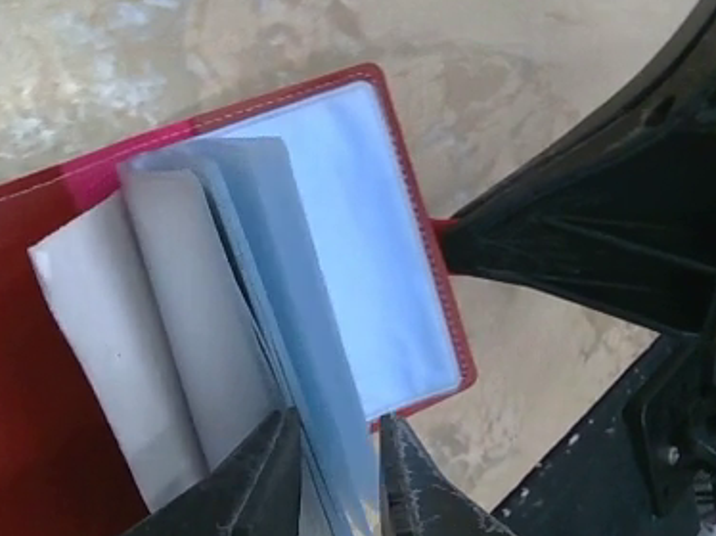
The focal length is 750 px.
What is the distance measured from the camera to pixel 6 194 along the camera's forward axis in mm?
158

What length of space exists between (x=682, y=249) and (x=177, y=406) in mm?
135

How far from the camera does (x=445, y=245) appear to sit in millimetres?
225

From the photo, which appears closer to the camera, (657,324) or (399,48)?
(657,324)

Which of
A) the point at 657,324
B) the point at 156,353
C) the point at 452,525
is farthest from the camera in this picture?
the point at 657,324

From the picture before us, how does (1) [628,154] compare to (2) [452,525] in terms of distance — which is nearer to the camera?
(2) [452,525]

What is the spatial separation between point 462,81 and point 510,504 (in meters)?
0.170

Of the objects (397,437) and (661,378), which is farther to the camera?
(661,378)

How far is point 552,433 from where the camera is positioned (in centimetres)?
32.6

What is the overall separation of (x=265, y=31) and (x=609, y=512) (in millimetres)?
273

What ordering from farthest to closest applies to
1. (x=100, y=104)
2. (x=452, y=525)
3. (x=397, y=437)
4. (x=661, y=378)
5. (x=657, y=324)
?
1. (x=661, y=378)
2. (x=657, y=324)
3. (x=100, y=104)
4. (x=397, y=437)
5. (x=452, y=525)

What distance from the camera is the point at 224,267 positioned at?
0.144 m

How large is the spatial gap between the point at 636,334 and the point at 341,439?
268 millimetres

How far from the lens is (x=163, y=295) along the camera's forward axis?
143 millimetres

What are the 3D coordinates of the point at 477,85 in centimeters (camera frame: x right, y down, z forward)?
(4.6, -7.0, 28.8)

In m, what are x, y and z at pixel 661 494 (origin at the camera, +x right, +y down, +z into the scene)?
(0.159, 0.119, 0.380)

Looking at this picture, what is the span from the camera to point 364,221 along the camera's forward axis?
0.685 feet

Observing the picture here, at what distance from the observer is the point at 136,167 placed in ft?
0.483

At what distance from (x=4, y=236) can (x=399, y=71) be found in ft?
0.482

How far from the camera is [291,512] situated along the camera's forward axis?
0.474ft

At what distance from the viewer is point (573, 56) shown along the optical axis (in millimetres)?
336

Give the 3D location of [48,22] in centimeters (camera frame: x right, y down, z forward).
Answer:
(-7.1, -5.6, 17.6)

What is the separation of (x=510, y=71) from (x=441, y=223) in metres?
0.104
